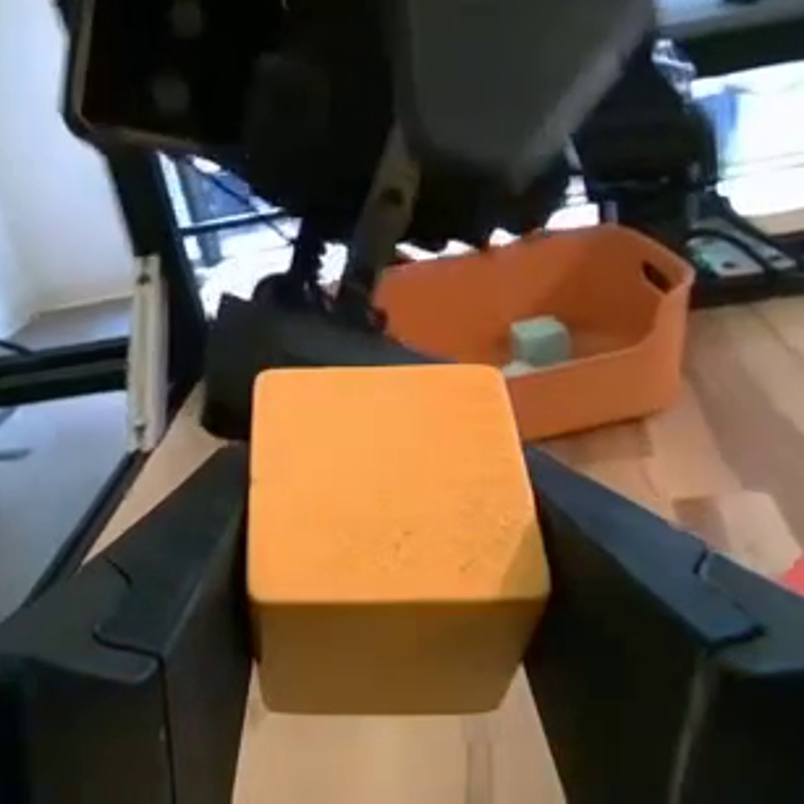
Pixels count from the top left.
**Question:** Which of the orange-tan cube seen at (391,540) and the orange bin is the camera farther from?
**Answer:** orange bin

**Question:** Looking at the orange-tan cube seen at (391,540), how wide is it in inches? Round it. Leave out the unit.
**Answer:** 1

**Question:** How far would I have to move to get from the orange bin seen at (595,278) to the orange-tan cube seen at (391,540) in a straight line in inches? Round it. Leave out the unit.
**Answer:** 20

